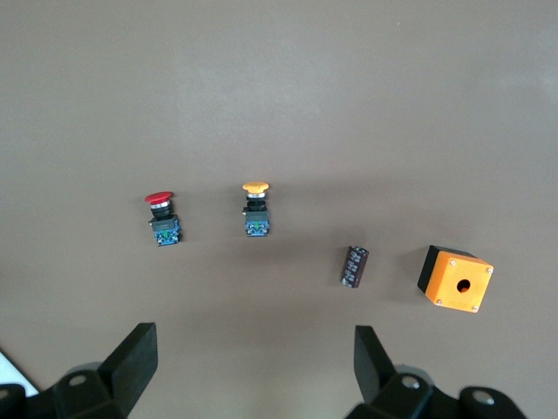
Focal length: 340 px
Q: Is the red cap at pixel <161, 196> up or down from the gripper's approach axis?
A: It's up.
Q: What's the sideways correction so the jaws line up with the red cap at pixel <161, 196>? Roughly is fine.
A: It's 16 cm left.
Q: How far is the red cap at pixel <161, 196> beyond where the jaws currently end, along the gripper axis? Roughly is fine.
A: Approx. 35 cm.
